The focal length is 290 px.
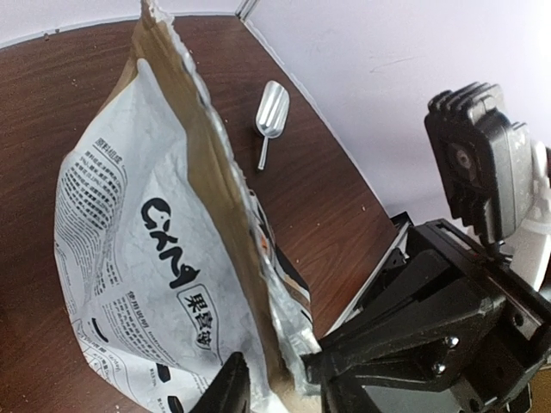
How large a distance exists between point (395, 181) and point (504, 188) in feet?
2.058

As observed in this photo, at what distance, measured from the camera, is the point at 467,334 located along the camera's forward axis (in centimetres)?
9.6

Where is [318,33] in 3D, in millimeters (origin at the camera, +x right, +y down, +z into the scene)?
(86, -438, 602)

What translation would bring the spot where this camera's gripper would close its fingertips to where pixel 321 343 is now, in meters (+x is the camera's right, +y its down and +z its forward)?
(0.015, 0.002, 0.022)

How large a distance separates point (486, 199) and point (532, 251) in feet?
0.145

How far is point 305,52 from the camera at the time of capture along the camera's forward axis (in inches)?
25.61

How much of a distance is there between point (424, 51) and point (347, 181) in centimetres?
33.1

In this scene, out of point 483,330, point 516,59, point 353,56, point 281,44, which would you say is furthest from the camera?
point 281,44

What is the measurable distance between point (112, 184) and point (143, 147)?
0.115 ft

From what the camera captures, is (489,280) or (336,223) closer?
(489,280)

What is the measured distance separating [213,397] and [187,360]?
7.5cm

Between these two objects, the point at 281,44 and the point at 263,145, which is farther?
the point at 281,44

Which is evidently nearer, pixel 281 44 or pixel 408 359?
pixel 408 359

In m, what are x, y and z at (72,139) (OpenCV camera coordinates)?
(-0.290, -0.104, 0.319)

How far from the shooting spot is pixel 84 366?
238mm

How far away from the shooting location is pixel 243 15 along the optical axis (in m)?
0.669

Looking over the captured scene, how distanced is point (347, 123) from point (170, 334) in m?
0.652

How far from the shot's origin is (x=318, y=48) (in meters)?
0.624

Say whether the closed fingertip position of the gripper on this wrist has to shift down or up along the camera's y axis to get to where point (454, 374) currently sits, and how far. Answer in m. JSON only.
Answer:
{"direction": "down", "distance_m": 0.024}

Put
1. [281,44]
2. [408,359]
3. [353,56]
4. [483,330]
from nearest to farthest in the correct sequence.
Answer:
[483,330]
[408,359]
[353,56]
[281,44]

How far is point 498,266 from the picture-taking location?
105mm

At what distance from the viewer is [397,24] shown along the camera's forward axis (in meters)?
0.486

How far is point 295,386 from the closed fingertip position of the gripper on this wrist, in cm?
3.2

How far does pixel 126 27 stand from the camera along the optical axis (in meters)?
0.437

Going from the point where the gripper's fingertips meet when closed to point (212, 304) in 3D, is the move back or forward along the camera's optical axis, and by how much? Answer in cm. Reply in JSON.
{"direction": "forward", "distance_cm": 2.5}

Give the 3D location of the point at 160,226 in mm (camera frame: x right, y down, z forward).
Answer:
(-54, 5, 119)

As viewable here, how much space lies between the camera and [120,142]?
0.427 ft
